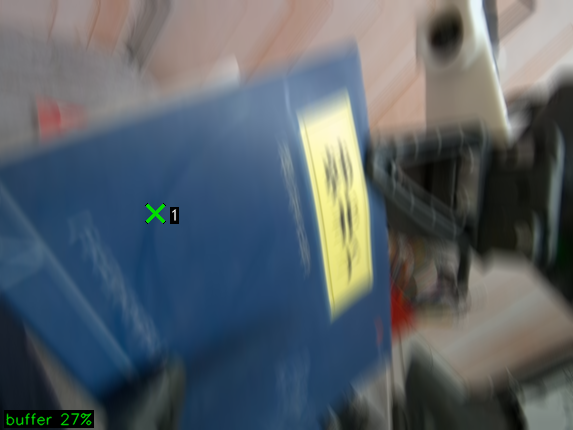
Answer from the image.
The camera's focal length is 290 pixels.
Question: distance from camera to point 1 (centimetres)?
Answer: about 8.1 centimetres

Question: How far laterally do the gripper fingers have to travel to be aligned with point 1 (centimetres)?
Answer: left by 3.7 centimetres

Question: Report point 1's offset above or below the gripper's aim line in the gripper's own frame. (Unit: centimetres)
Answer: up by 4.9 centimetres

